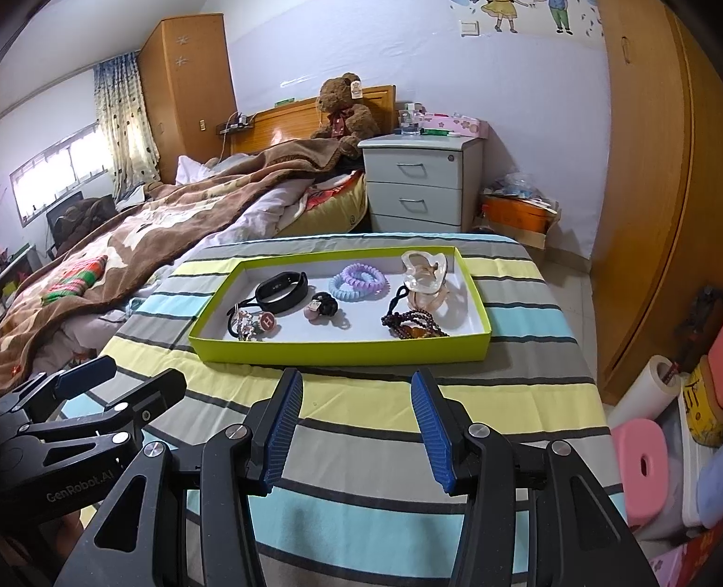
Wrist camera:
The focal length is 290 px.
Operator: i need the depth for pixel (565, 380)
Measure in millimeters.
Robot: Depth: 193 mm.
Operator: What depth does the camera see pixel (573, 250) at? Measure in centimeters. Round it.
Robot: Close to 114 cm.
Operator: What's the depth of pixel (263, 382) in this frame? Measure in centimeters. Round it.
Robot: It's about 23 cm away.
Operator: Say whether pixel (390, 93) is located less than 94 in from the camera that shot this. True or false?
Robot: True.
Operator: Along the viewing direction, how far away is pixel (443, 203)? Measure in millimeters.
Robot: Looks like 971 mm.
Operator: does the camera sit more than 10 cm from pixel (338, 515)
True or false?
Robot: True.
